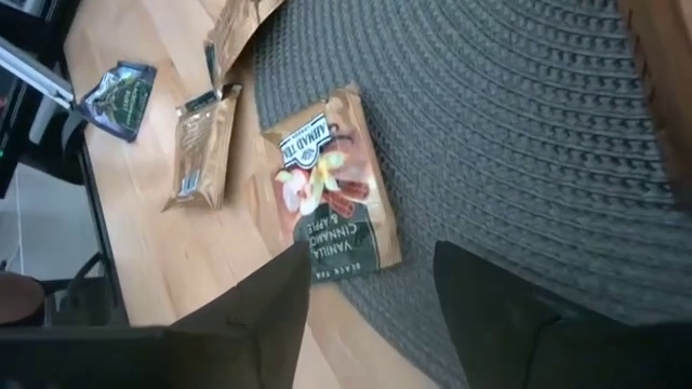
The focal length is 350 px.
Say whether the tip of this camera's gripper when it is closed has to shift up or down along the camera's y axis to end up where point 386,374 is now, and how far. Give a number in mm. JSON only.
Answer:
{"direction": "down", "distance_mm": 46}

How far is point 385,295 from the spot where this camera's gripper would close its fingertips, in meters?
0.03

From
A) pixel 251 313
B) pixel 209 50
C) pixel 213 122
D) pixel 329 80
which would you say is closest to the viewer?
pixel 251 313

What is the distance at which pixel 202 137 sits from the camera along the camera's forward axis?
204 mm

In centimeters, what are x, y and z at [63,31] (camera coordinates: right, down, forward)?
(-35.2, -20.8, 43.7)

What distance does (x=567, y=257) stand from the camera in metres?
0.10

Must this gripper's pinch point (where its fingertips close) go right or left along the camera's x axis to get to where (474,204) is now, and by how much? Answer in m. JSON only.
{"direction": "right", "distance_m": 0.032}

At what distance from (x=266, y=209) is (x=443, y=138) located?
0.10 metres

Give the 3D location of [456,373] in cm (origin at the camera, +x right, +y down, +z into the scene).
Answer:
(3.6, 5.7, 11.2)

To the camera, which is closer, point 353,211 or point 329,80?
point 353,211

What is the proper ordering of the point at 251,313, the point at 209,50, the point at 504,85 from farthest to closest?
the point at 209,50 → the point at 504,85 → the point at 251,313

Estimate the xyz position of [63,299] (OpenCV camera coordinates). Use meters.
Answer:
(-0.199, 0.073, 0.247)

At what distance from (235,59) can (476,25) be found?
14.1 centimetres

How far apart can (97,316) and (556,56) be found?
0.31m

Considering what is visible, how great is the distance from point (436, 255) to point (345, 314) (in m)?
0.05

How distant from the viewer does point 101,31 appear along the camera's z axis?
364 mm

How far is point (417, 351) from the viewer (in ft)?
0.40

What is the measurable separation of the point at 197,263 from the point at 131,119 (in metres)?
0.15

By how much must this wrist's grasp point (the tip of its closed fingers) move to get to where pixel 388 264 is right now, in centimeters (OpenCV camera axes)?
(0.6, 0.5, 1.6)

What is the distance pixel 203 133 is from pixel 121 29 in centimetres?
21.8

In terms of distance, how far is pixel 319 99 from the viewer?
147 mm

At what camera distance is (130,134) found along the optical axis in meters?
0.28

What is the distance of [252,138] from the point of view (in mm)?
190

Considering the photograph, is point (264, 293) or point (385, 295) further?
point (385, 295)

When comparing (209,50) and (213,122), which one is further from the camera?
(209,50)

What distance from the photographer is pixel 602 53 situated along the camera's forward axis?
0.321 feet

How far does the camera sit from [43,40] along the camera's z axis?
1.412 ft
